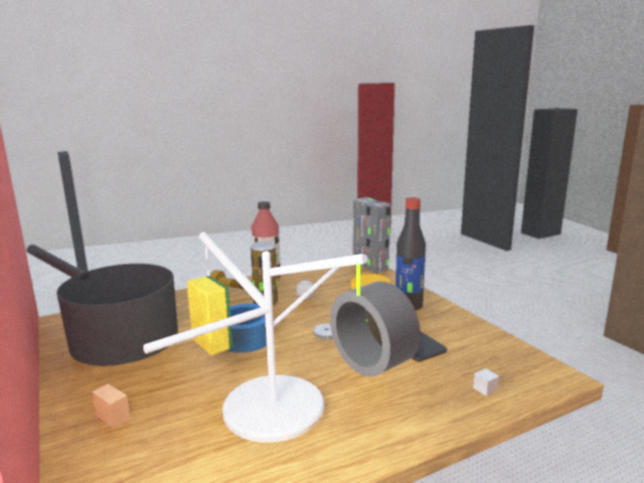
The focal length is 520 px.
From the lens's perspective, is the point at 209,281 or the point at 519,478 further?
the point at 519,478

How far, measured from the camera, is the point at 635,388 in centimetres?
205.2

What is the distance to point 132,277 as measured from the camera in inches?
41.19

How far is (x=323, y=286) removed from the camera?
1209 mm

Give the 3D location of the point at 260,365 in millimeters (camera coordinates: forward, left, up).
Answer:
(884, 105, -211)

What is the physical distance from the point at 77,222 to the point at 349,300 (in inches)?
98.02

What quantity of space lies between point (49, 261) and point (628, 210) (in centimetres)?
223.9

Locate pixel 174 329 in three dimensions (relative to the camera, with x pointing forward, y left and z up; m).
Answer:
(0.969, 0.275, -0.164)

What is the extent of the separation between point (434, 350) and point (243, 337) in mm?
336

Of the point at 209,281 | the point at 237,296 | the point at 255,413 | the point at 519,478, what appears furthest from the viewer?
the point at 519,478

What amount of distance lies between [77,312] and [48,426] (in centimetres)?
19.1

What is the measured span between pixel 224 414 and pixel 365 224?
0.656 m

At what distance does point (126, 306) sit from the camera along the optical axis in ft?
2.839

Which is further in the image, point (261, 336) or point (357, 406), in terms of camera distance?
point (261, 336)

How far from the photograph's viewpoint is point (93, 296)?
3.339 feet

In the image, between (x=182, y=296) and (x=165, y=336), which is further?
(x=182, y=296)

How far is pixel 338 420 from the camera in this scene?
74.3cm

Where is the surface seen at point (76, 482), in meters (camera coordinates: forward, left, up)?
(0.636, 0.300, -0.295)

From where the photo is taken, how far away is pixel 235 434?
2.337 ft

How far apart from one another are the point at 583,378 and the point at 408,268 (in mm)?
367

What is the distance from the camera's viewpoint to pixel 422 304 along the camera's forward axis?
108.7 cm

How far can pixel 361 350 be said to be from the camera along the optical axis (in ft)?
2.006

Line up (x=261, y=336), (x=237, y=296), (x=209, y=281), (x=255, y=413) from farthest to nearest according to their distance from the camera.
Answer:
(x=237, y=296), (x=261, y=336), (x=209, y=281), (x=255, y=413)
